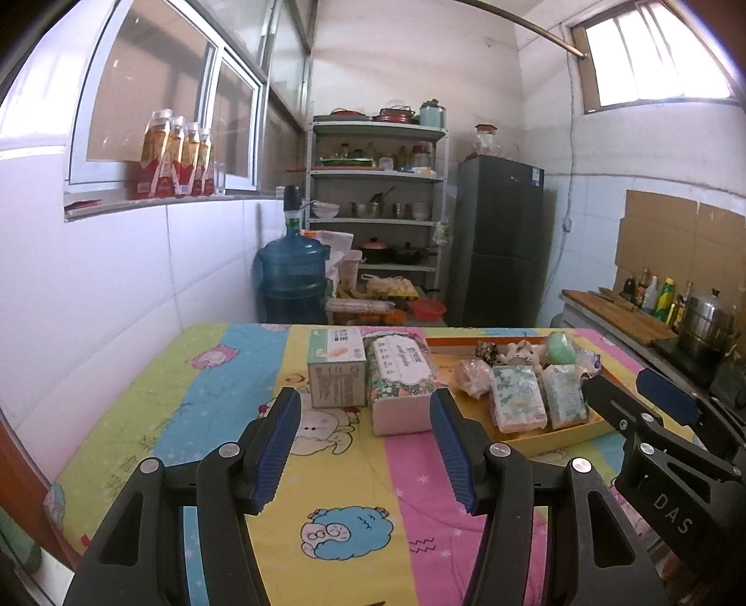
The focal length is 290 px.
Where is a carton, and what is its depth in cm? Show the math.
Position in the image: (335, 350)
Edge pixels: (308, 368), (365, 366)
Size in the image = √((365 - 308)² + (368 - 366)²) = 57 px
Physical size ≈ 6.2 cm
Distance from the camera = focal length × physical size / size in the image = 290 × 6.2 / 57 = 31.5 cm
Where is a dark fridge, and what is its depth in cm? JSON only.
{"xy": [493, 283], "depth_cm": 196.0}
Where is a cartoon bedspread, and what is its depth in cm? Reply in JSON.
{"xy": [363, 522], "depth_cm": 19.2}
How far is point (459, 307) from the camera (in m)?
2.11
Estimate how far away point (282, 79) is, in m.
1.35
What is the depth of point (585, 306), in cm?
98.0
